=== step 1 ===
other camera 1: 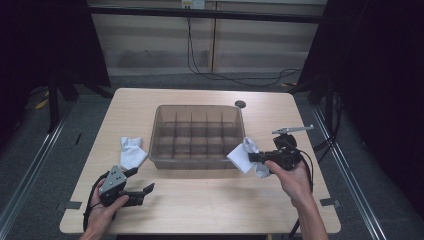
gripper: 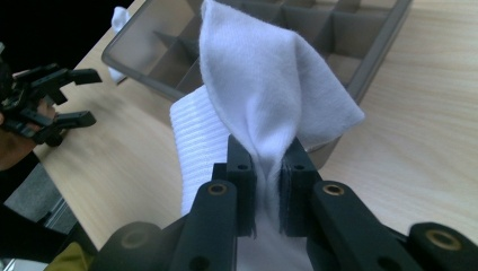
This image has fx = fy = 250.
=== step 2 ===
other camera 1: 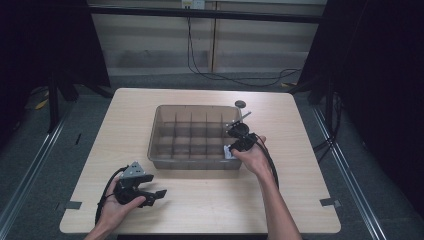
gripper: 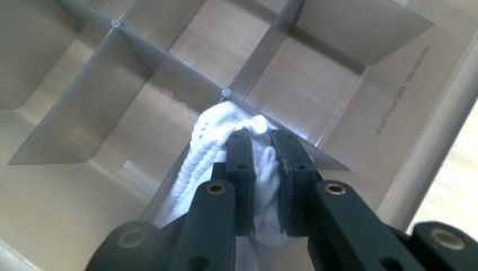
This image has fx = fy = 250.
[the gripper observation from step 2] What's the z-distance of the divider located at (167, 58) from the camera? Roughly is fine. ~11cm.
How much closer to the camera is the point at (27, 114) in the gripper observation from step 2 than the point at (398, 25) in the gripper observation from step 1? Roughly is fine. 2cm.
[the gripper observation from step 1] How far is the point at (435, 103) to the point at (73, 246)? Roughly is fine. ~52cm.
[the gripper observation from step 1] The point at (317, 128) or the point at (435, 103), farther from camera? The point at (435, 103).
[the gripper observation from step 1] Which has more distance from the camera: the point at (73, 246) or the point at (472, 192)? The point at (73, 246).
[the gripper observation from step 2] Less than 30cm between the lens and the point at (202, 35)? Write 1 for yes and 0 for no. 1
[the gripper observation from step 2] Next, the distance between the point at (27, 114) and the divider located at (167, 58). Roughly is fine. ~11cm.
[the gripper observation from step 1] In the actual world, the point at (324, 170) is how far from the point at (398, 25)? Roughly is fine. ~13cm.
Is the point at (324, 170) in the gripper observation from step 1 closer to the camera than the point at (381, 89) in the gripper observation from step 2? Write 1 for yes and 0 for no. 0
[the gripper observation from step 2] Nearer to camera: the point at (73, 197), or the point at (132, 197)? The point at (73, 197).
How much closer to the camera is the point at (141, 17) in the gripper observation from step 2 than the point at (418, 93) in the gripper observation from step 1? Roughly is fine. 11cm.
